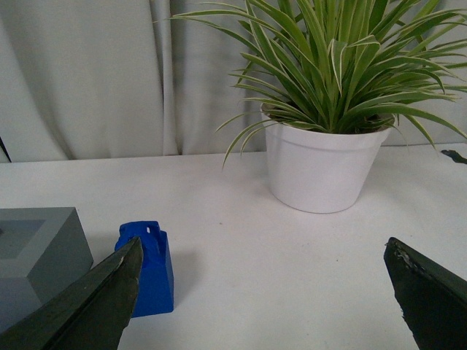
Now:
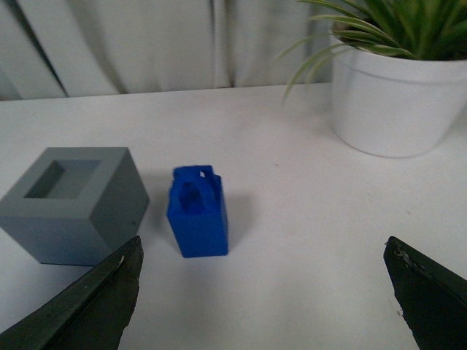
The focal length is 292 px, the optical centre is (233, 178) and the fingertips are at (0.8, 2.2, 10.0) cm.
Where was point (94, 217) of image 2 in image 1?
[33, 276]
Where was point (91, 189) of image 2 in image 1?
[32, 248]
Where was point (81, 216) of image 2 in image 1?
[18, 275]
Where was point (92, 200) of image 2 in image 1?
[32, 258]
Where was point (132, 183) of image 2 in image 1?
[76, 243]
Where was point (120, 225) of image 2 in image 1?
[60, 286]
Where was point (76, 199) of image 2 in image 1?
[15, 258]
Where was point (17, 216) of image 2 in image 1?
out of view
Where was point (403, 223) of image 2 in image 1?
[333, 270]
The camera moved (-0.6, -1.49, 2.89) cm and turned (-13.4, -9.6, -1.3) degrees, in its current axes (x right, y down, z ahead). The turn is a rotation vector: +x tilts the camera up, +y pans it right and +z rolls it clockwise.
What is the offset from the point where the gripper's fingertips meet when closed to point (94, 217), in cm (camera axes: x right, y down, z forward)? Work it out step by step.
Same point in image 1: (33, 276)
Lens distortion: small
With the camera's turn undone = (33, 276) rotated by (13.4, 9.6, 1.3) degrees = (104, 196)
Disparity in y = 196 - 217 = -21 px
Pixels from centre = 196 - 178 = 18 px
Depth = (focal length · move down - pixels from centre · move ahead) / disparity = (292 · (-1.49) - 18 · 2.89) / (-21) = (-435.08 - 52.02) / (-21) = -487.1 / (-21) = 23.2 cm
Right of the camera ≈ -11.2 cm
Down from the camera ≈ 3.1 cm
Offset = (right, down, depth) - fingertips = (-11.2, 3.1, 23.2) - (0.8, 2.2, 10.0) = (-12.0, 0.9, 13.2) cm
Between the fingers? no
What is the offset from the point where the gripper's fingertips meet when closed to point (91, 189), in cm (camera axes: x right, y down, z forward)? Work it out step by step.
Same point in image 1: (32, 248)
Lens distortion: small
With the camera's turn undone = (32, 248) rotated by (13.4, 9.6, 1.3) degrees = (100, 172)
Disparity in y = 172 - 189 = -17 px
Pixels from centre = 172 - 178 = -6 px
Depth = (focal length · move down - pixels from centre · move ahead) / disparity = (292 · (-1.49) - (-6) · 2.89) / (-17) = (-435.08 - (-17.34)) / (-17) = -417.74 / (-17) = 24.6 cm
Right of the camera ≈ -12.1 cm
Down from the camera ≈ 1.0 cm
Offset = (right, down, depth) - fingertips = (-12.1, 1.0, 24.6) - (0.8, 2.2, 10.0) = (-12.9, -1.2, 14.6) cm
Between the fingers? no
